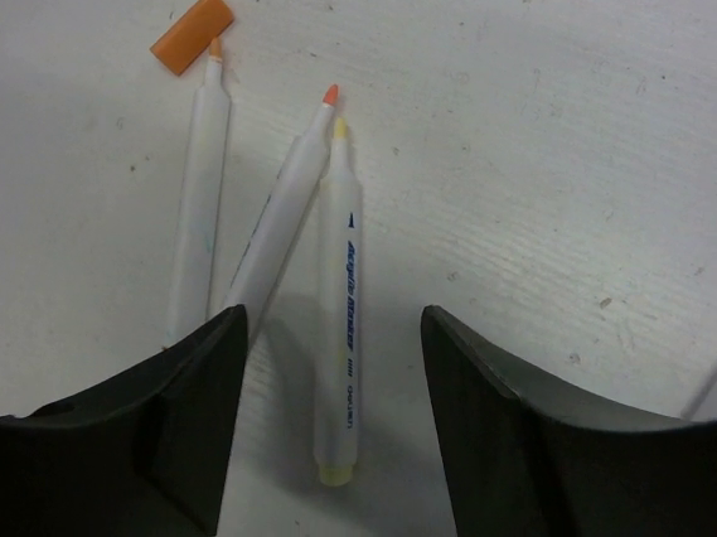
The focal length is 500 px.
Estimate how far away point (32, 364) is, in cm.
17.8
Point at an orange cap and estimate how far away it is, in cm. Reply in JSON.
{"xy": [203, 23], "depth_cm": 17.1}
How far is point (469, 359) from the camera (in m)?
0.101
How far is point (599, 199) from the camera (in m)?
0.147
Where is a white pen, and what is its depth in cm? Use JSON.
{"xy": [340, 189], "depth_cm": 16.1}
